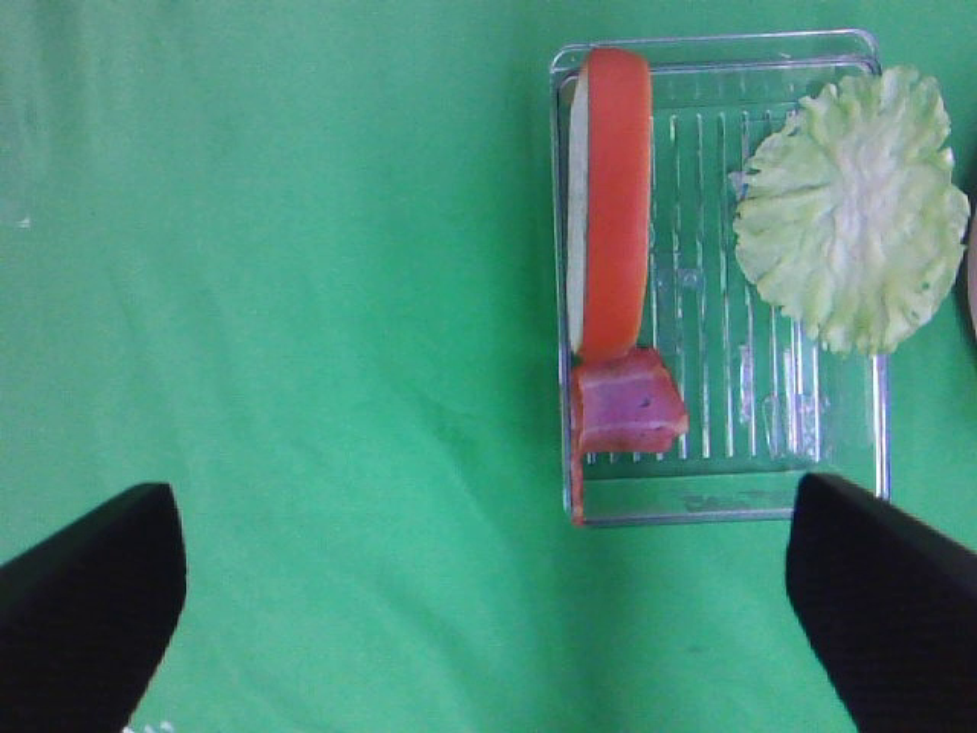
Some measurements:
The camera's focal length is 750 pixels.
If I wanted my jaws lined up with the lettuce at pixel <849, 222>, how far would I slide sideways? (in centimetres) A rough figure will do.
16 centimetres to the right.

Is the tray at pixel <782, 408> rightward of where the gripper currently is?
yes

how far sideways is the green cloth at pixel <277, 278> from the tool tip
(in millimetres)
Around 94 millimetres to the left.

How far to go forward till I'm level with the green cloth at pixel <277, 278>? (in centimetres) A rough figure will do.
Still 24 centimetres.

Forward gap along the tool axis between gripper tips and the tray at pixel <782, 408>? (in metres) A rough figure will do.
0.22 metres from the fingertips.

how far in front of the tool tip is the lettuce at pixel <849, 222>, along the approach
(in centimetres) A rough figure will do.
22 centimetres.

